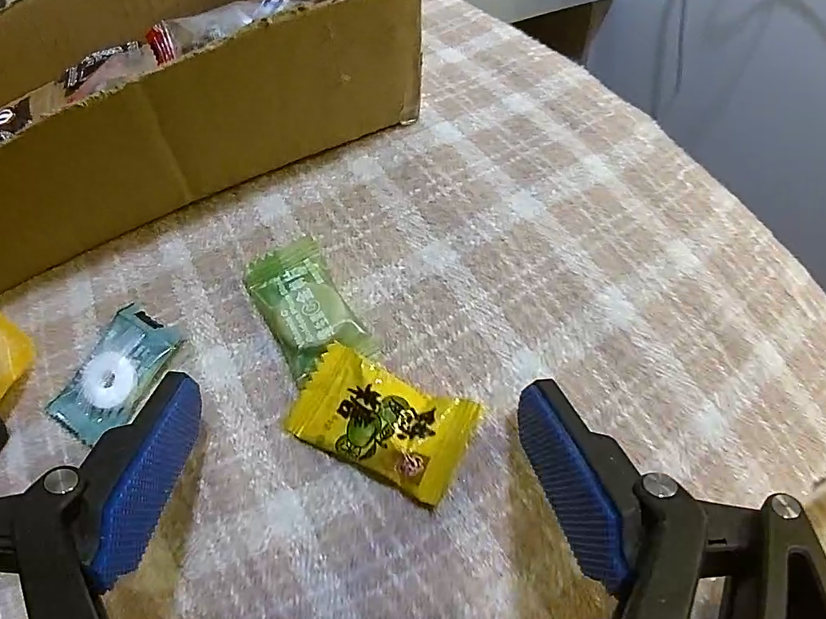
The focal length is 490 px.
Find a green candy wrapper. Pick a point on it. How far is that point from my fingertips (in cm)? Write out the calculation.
Where the fingertips would meet: pixel (358, 388), depth ≈ 12.9 cm
Green candy wrapper: pixel (295, 298), depth ≈ 14.5 cm
Forward = object depth - fingertip depth = 14.5 - 12.9 = 1.6 cm
Right of the fingertips ≈ -1.8 cm
Down from the fingertips ≈ -2.3 cm
Distance = sqrt(forward^2 + right^2 + down^2) = sqrt(1.6^2 + (-1.8)^2 + (-2.3)^2) = 3.3 cm
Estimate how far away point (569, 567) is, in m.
0.096
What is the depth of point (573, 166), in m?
0.174
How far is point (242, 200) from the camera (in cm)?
17.9
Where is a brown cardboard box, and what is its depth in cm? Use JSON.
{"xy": [313, 78], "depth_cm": 15.8}
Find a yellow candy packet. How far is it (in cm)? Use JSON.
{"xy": [353, 410], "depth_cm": 12.2}
